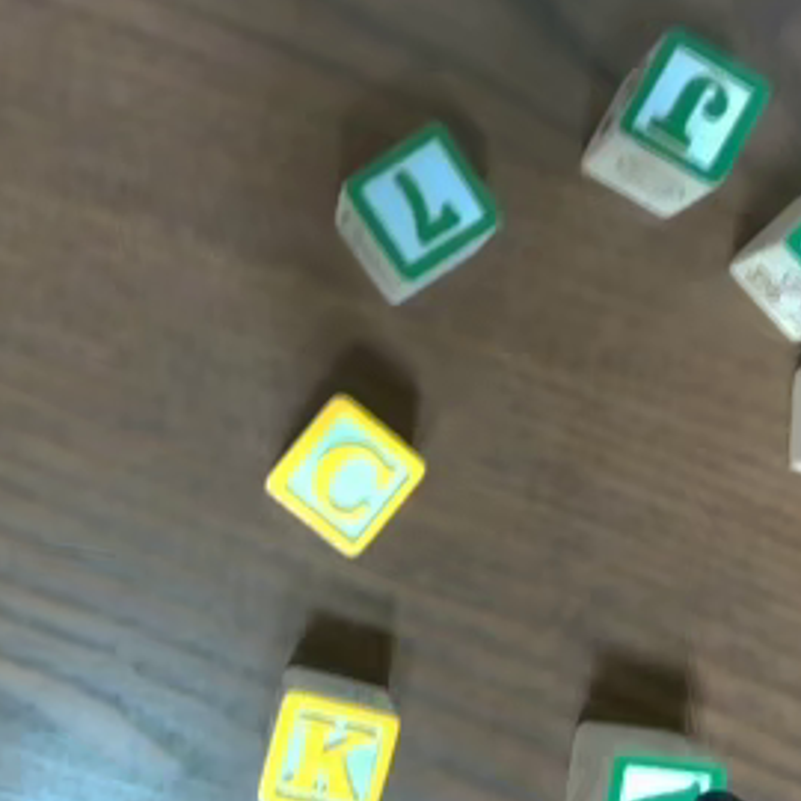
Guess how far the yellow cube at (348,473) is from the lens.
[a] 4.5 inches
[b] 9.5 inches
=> b
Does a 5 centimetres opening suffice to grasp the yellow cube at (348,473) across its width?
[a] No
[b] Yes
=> b
